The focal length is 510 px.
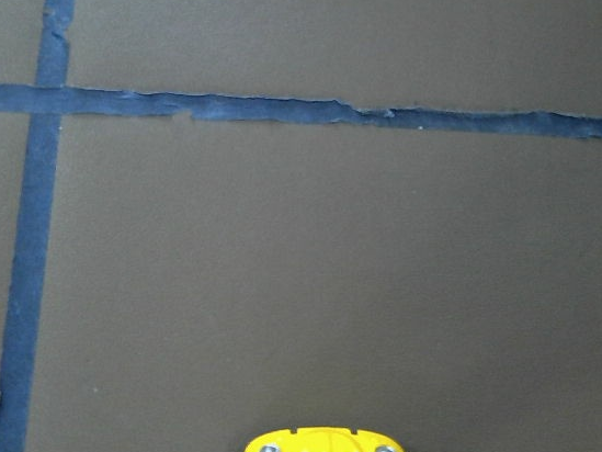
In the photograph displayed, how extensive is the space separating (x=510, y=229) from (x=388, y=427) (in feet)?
0.249

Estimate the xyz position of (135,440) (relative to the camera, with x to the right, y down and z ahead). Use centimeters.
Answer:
(-4.9, 6.3, 15.1)

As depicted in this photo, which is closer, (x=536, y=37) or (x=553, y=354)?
(x=553, y=354)

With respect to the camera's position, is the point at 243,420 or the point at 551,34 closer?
the point at 243,420

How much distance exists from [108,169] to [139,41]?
0.047 metres

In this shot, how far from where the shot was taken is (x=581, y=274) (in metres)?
0.172

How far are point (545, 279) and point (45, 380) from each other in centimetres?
16.1

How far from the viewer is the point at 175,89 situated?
17.2 cm

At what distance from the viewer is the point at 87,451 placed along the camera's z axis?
5.88 inches

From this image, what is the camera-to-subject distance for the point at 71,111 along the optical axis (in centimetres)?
16.7

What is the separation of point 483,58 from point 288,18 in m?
0.071

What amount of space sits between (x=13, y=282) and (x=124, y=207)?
4.0 centimetres

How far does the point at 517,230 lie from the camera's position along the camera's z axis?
6.82 inches

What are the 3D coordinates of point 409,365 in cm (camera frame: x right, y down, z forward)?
(3.4, 4.4, 16.2)

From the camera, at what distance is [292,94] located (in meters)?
0.175

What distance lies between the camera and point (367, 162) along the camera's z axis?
0.567 feet

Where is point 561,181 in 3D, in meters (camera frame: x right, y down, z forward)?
(0.090, -0.015, 0.178)

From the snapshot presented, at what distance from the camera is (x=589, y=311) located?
0.171 meters

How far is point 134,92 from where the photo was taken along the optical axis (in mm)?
170

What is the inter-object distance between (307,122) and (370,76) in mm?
28

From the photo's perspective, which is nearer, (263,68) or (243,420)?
(243,420)
